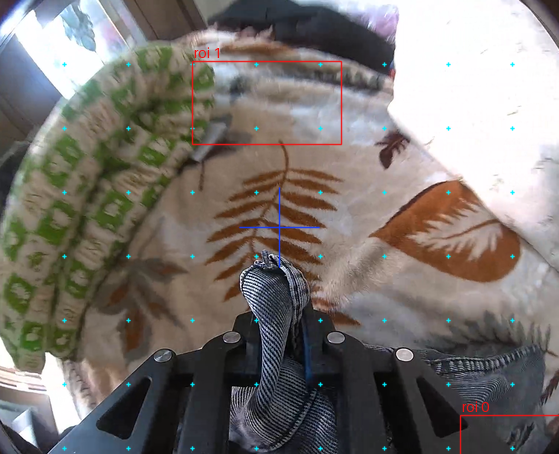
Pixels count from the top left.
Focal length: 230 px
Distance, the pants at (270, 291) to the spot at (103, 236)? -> Straight line: 20.0 centimeters.
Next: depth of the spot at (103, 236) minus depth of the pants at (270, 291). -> The spot at (103, 236) is farther by 7.9 centimeters.
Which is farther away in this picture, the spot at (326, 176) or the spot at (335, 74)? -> It would be the spot at (335, 74).
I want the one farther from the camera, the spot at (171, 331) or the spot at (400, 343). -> It's the spot at (171, 331).
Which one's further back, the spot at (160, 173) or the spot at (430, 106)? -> The farther one is the spot at (160, 173).
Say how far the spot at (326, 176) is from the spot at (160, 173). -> Around 18.5 centimeters.
